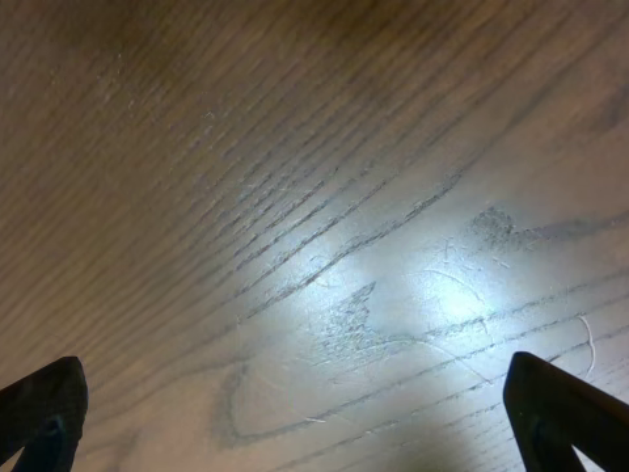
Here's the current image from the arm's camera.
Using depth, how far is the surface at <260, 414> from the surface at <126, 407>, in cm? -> 7.3cm.
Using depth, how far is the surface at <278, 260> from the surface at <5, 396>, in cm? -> 11.8cm.
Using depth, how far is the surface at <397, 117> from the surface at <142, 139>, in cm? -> 9.7cm.
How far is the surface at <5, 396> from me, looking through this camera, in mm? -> 70mm.
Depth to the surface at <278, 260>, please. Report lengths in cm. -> 18.0cm.
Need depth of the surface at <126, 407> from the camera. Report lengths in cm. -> 22.2cm.
